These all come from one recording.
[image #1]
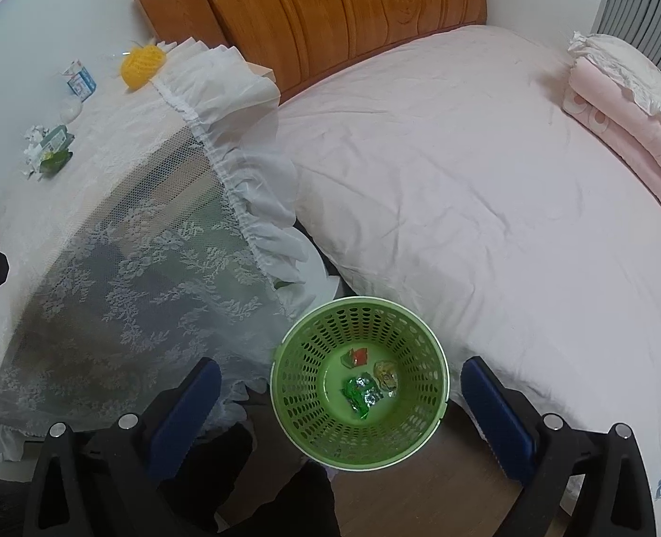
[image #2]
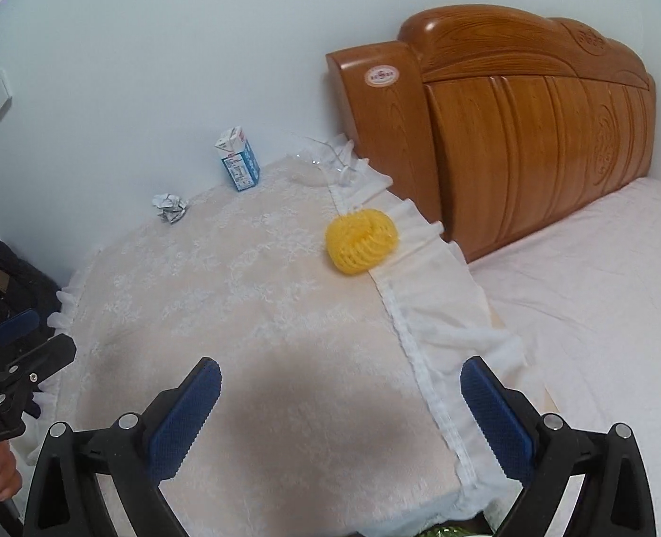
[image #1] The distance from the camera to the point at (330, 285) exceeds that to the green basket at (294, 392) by 11.0 cm.
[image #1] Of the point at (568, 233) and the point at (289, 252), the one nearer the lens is the point at (289, 252).
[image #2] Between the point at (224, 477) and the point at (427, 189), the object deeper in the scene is the point at (427, 189).
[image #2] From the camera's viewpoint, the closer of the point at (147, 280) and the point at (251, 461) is the point at (251, 461).
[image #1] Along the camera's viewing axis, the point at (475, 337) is 42.4 cm out.
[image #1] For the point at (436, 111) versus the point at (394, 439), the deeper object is the point at (436, 111).
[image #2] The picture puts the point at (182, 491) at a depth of 19.6 cm.
